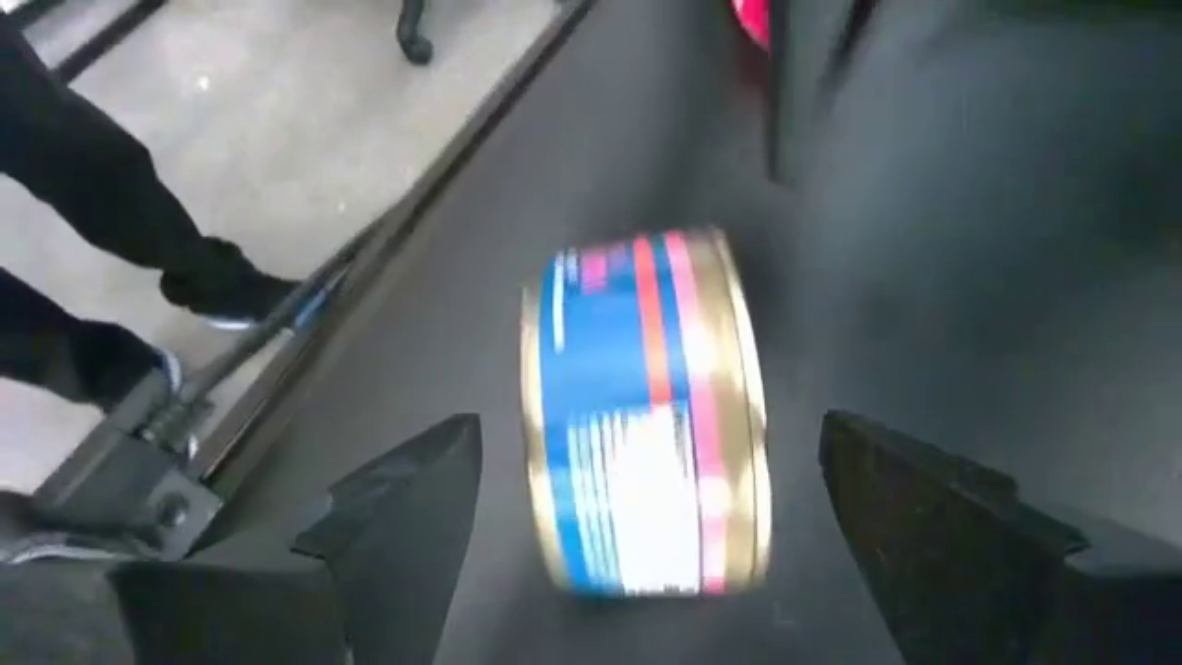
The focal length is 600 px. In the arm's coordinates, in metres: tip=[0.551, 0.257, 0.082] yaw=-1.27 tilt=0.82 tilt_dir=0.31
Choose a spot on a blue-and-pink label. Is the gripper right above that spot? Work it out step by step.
Blue-and-pink label: at (647, 446)
Going straight down, the gripper lands at: (657, 438)
Error right in the image ≈ -0.002 m
Error up in the image ≈ -0.002 m
Image right, in the arm's axes = (cos(yaw), sin(yaw)) = (cos(-1.27), sin(-1.27)) = (0.296, -0.955)
Image up, in the arm's axes = (-sin(yaw), cos(yaw)) = (0.955, 0.296)
Move = error right · image right + error up · image up = -0.002 · (0.296, -0.955) + (-0.002) · (0.955, 0.296) = (-0.003, 0.001) m
Goal = tip + move = (0.551, 0.257) + (-0.003, 0.001) = (0.548, 0.258) m
Distance to move = √((-0.003)² + 0.001²) = 0.003 m
Lined up (within 0.02 m)? 0.003 < 0.02, so yes
